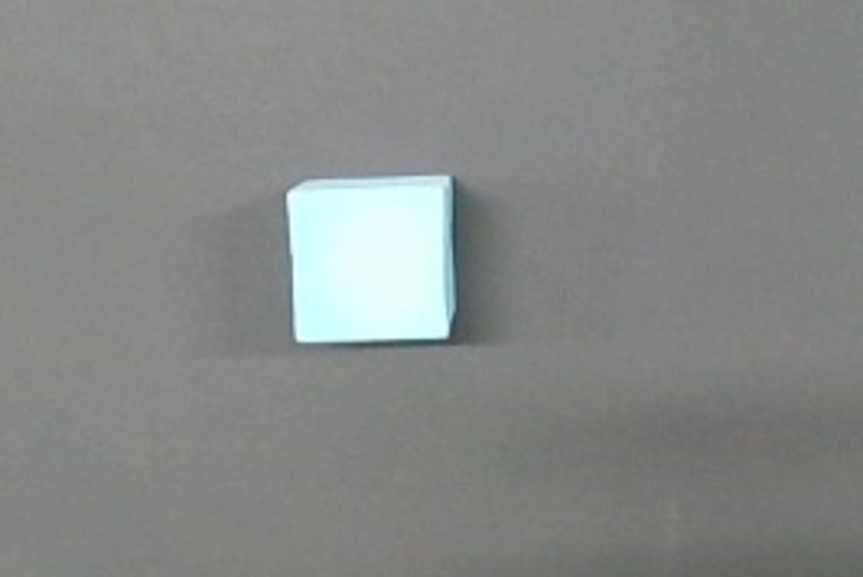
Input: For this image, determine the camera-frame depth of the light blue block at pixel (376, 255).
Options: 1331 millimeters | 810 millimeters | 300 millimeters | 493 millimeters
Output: 493 millimeters
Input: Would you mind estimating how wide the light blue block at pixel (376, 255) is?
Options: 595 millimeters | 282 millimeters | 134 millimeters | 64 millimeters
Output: 64 millimeters
